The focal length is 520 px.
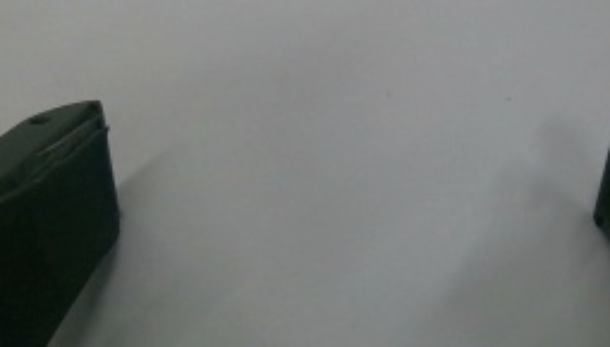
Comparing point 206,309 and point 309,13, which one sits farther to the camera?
point 309,13

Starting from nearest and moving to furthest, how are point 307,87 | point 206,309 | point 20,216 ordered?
1. point 20,216
2. point 206,309
3. point 307,87

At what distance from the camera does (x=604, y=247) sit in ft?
0.29

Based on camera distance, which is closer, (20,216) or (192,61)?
(20,216)

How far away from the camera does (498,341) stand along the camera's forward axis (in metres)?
0.09

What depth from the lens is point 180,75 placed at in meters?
0.10

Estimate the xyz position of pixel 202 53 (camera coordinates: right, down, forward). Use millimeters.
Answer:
(-21, -25, 106)

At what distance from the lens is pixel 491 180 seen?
0.10 m

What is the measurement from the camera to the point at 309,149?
0.352 ft

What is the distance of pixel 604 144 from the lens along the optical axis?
96mm

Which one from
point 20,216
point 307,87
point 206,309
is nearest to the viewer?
point 20,216

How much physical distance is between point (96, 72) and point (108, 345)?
0.06m

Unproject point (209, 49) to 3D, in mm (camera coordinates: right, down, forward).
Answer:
(-20, -26, 107)

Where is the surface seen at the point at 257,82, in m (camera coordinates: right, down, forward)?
(-0.011, -0.020, 0.115)

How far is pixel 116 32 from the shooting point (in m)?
0.11

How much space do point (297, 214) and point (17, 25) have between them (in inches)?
3.25

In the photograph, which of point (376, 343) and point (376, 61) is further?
point (376, 61)

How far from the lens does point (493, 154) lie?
0.11 metres

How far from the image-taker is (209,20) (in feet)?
0.37

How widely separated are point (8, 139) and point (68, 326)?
29mm

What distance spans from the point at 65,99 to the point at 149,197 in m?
0.03

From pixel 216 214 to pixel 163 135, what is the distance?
0.02 meters

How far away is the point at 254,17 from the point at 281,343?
0.07 meters
